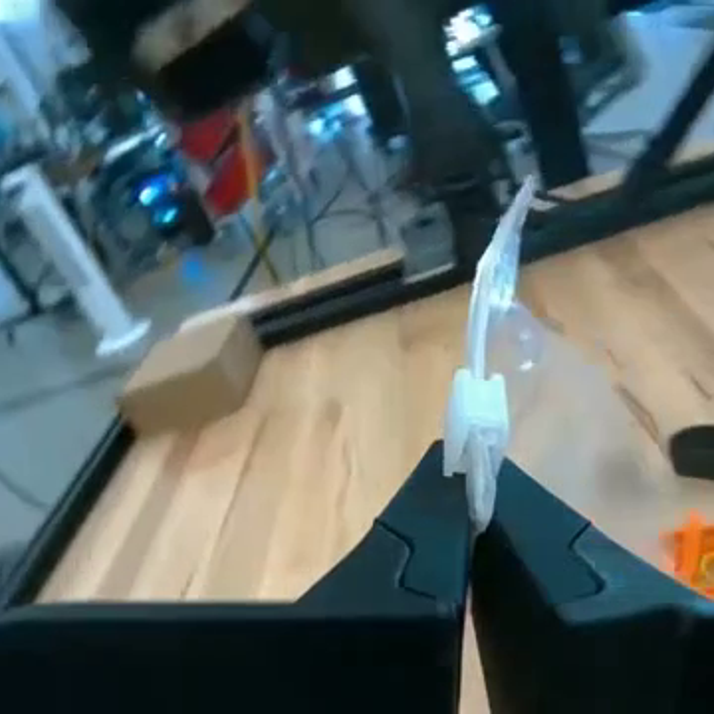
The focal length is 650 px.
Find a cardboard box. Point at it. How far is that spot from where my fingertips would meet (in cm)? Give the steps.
Where the fingertips would meet: pixel (469, 476), depth ~ 11.0 cm
Cardboard box: pixel (191, 379), depth ~ 56.2 cm
Forward = object depth - fingertip depth = 56.2 - 11.0 = 45.2 cm
Right of the fingertips ~ -20.1 cm
Down from the fingertips ~ -0.5 cm
Total distance = sqrt(forward**2 + right**2 + down**2) = sqrt(45.2**2 + (-20.1)**2 + (-0.5)**2) = 49.5 cm
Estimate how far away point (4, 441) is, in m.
2.756
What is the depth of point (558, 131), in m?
0.878
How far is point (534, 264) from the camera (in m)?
0.615
